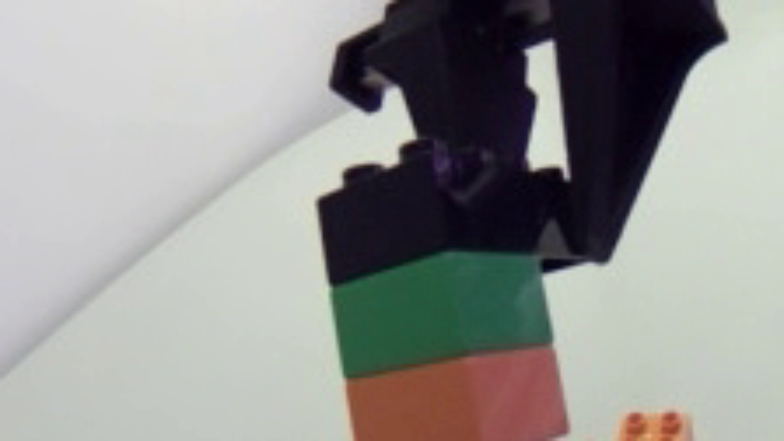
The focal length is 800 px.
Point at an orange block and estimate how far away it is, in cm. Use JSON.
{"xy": [467, 407], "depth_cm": 14.7}
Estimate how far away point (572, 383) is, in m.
0.413
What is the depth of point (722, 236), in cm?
48.4
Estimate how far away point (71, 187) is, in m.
0.741
